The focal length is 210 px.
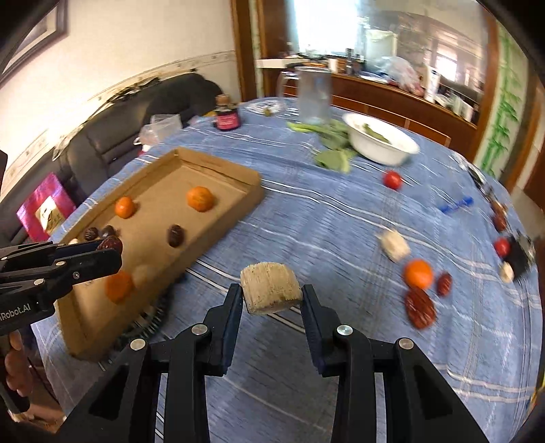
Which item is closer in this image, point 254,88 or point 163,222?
point 163,222

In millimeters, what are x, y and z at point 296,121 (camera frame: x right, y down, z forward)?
(67, -276, 454)

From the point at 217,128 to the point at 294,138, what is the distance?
19.6cm

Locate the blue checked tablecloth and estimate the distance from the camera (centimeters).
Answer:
(324,218), 24.5 centimeters

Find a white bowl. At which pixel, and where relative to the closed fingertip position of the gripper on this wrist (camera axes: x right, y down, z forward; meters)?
(380, 143), offset (0.177, -0.183, 0.149)

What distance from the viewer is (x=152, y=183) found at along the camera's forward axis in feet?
1.045

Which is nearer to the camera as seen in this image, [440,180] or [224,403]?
[224,403]

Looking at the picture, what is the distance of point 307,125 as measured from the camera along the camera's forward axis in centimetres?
40.1

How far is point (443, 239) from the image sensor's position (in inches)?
8.37

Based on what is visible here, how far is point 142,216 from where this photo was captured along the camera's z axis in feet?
0.877

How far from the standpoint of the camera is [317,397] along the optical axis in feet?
0.413

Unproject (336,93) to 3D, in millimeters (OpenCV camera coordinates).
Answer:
(314, -660, 781)

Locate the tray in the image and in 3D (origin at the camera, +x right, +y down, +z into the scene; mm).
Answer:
(254, 184), at (-18, -58, 237)

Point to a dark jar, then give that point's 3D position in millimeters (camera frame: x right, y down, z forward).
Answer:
(227,118), at (-98, -269, 422)

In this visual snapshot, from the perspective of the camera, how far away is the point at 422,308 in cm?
14.3

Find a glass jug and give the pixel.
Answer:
(313,95)

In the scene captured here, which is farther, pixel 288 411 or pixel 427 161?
pixel 427 161

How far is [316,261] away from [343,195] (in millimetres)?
117

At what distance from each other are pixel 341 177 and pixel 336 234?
104 millimetres

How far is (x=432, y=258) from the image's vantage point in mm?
196

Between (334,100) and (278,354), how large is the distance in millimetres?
1029

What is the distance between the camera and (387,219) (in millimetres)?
240
